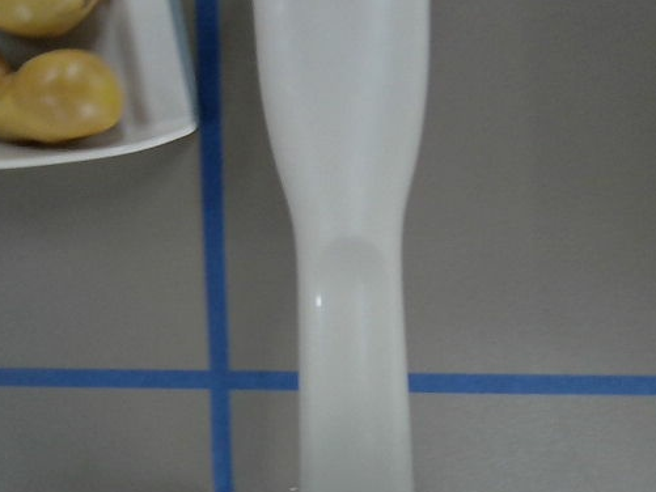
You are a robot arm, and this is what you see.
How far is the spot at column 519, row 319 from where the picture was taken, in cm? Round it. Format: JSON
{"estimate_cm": 29}
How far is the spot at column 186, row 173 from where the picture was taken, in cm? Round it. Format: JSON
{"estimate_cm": 28}
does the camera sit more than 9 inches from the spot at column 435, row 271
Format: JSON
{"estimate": true}
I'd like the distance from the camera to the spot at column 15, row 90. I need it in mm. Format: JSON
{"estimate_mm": 233}
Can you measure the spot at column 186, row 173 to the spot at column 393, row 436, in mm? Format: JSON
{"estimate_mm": 169}
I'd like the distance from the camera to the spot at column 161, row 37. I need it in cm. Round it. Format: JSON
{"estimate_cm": 26}
